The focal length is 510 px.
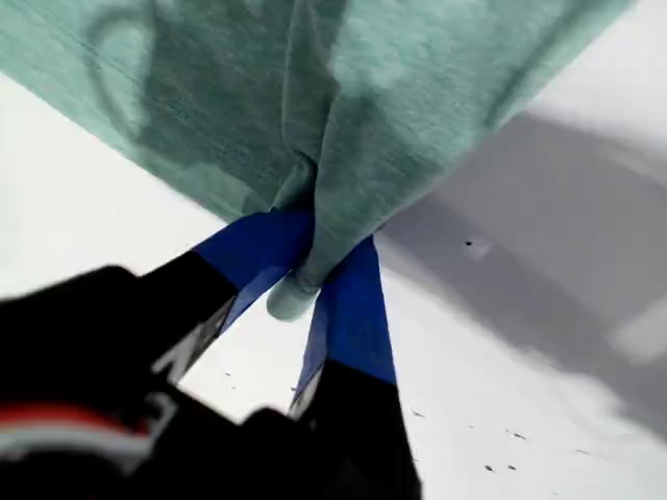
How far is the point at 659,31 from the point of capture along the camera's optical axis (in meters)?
0.08

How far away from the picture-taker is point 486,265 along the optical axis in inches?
4.89

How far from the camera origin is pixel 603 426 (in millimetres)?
153

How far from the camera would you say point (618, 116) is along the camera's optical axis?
9.2 cm

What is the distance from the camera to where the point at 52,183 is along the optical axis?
155 mm

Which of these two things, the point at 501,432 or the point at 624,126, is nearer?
the point at 624,126

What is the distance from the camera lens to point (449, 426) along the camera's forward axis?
0.18 metres

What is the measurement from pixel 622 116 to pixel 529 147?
16 millimetres

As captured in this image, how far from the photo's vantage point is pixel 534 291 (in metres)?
0.12

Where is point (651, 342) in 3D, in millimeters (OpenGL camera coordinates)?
(78, -22, -125)

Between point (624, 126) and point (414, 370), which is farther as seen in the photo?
point (414, 370)

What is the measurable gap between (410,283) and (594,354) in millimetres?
51

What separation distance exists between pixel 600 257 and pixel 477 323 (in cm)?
3.7

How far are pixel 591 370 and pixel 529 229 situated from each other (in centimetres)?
5.2

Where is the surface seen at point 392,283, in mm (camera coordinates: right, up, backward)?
(17, -9, -138)

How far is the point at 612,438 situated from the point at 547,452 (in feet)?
0.07

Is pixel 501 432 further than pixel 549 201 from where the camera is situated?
Yes

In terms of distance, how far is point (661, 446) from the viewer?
152mm

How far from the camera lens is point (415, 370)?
16.2 centimetres

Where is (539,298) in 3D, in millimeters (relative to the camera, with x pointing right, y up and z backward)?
(51, -12, -126)
